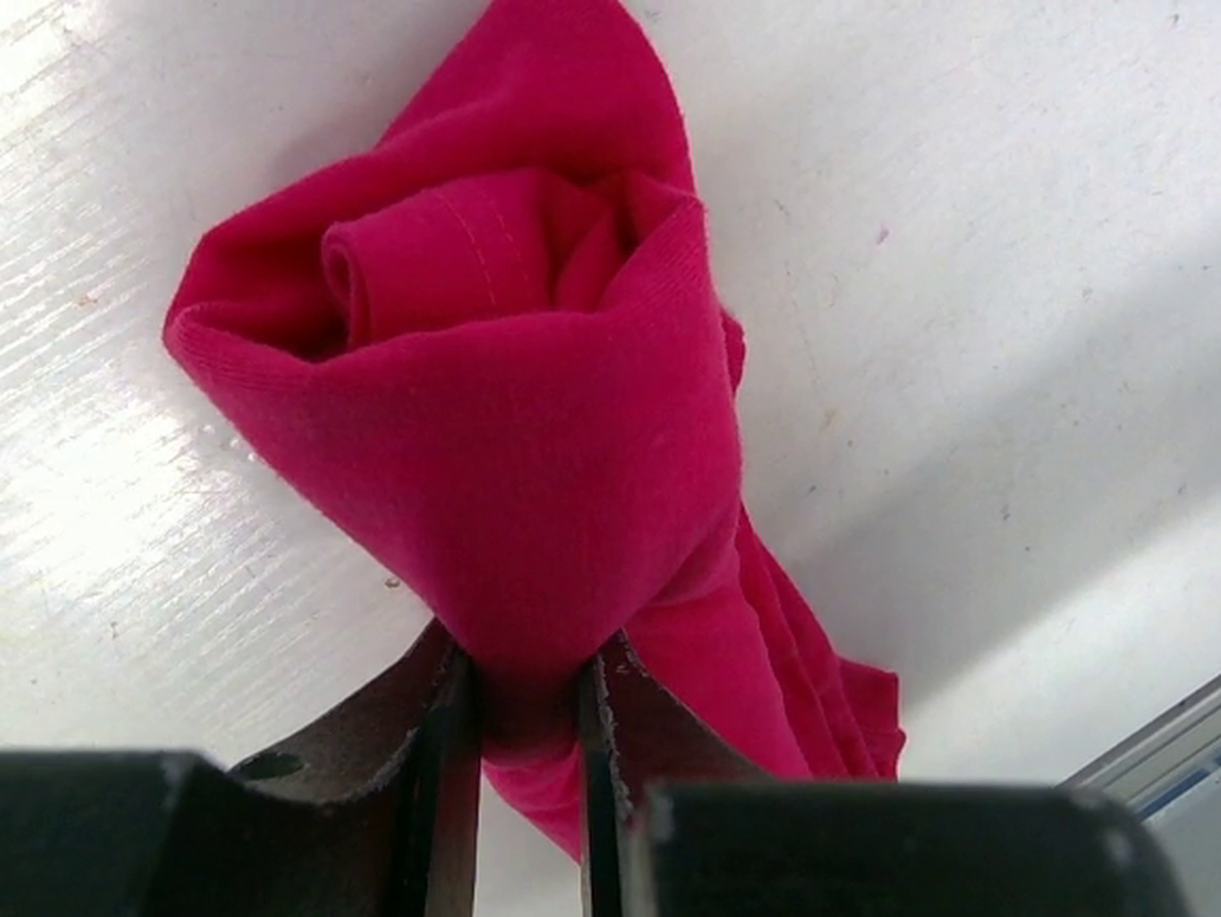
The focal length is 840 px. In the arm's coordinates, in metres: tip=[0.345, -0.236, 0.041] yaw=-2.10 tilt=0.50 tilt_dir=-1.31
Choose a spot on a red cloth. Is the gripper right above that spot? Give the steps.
Red cloth: pixel (469, 335)
Where the gripper would land: (487, 522)
Offset right in the image ≈ -0.015 m
Offset up in the image ≈ 0.061 m
Image right, in the arm's axes = (cos(yaw), sin(yaw)) = (cos(-2.10), sin(-2.10)) = (-0.505, -0.863)
Image up, in the arm's axes = (-sin(yaw), cos(yaw)) = (0.863, -0.505)
Move = offset right * image right + offset up * image up = -0.015 * (-0.505, -0.863) + 0.061 * (0.863, -0.505) = (0.060, -0.018) m
Goal = tip + move = (0.345, -0.236) + (0.060, -0.018) = (0.405, -0.254) m
Distance to move = sqrt(0.060^2 + (-0.018)^2) = 0.063 m
Lined up (within 0.02 m)? 0.063 >= 0.02, so no
